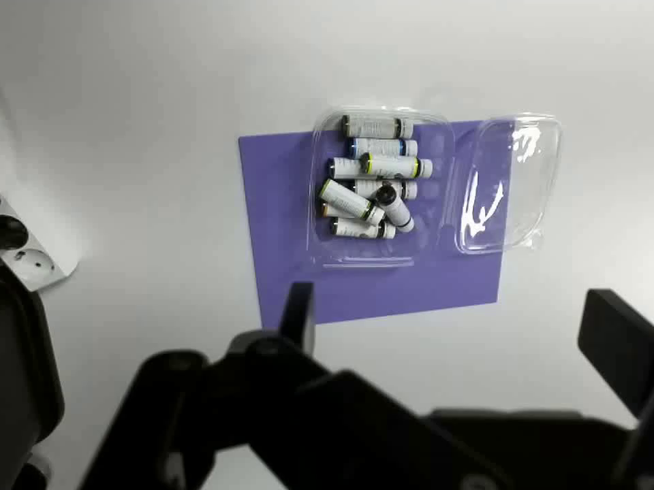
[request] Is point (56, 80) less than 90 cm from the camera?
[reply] yes
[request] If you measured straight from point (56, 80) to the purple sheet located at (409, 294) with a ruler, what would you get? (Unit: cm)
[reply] About 47.7 cm apart.
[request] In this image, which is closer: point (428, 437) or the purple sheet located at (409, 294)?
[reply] Closer: point (428, 437)
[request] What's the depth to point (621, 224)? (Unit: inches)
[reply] I'd say 26.8 in.
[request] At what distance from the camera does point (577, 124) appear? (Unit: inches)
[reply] Approximately 23.9 in.
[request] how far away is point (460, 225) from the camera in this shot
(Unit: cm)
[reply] 64.4 cm or so.
